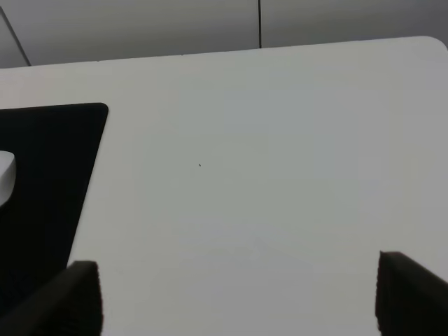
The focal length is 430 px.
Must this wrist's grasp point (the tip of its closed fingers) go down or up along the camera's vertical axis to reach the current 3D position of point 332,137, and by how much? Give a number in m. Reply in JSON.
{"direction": "up", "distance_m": 0.068}

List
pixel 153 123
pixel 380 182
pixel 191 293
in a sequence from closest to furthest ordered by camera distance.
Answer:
pixel 191 293
pixel 380 182
pixel 153 123

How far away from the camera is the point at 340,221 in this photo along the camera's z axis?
0.445 metres

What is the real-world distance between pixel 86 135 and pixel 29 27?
267 mm

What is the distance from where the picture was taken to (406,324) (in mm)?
102

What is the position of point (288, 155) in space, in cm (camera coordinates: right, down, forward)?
(7.6, -1.6, 51.2)

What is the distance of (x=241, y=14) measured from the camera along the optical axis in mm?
698

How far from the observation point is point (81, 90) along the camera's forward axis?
62.9 cm

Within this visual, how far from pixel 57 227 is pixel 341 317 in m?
0.305

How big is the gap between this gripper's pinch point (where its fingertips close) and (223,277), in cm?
30.3

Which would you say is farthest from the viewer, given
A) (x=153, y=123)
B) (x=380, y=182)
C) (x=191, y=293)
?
(x=153, y=123)

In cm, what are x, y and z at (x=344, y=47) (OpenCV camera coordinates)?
(18.0, -18.3, 65.2)

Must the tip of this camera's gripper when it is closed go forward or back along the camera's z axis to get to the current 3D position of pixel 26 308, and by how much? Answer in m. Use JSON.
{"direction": "back", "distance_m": 0.029}

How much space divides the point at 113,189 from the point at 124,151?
0.194 ft

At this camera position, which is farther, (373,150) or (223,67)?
(223,67)

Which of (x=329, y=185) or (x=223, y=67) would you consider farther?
(x=223, y=67)

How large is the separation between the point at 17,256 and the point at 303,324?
29.6 centimetres

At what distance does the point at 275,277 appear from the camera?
0.410m

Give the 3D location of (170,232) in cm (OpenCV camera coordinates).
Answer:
(-5.9, 6.8, 45.2)

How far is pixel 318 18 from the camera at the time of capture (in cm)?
70.8

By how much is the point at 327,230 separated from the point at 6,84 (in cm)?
52.5

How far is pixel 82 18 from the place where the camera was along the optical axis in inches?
27.21

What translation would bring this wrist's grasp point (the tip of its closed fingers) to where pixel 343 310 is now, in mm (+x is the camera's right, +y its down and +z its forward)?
(103, 97, 264)

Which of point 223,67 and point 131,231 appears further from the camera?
point 223,67

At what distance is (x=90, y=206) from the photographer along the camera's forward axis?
0.482 meters

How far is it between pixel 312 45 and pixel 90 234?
16.97 inches

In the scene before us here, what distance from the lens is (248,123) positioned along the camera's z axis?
554 mm
